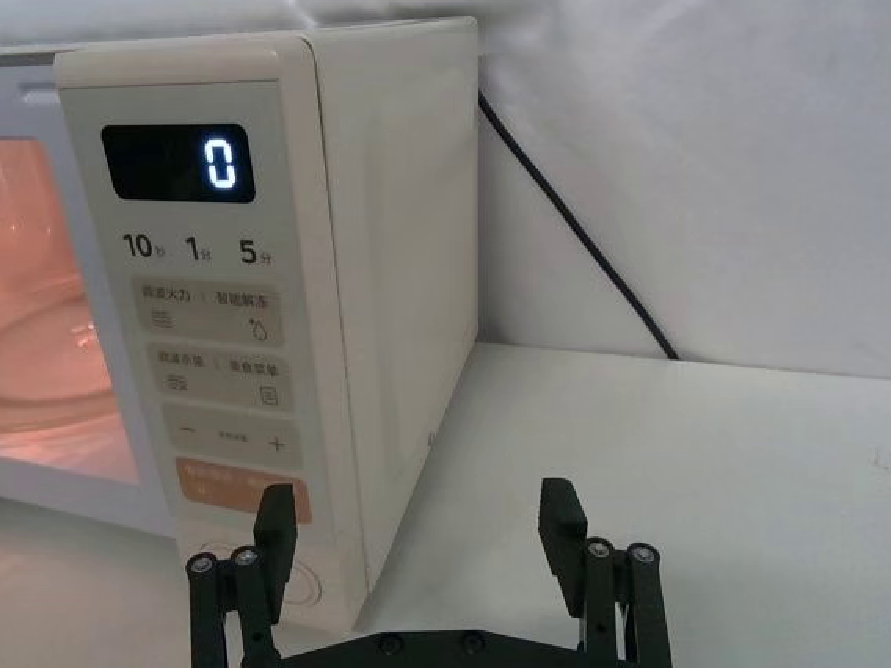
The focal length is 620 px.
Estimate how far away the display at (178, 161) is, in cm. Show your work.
True size ≈ 2.3 cm
Edge pixels: (178, 126), (178, 199)
Size in pixels = 199 - 126 = 73 px
Depth = focal length × true size / size in pixels = 620 × 2.3 / 73 = 19.5 cm
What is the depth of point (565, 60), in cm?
41.3
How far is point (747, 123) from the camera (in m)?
0.395
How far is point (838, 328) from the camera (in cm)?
43.7
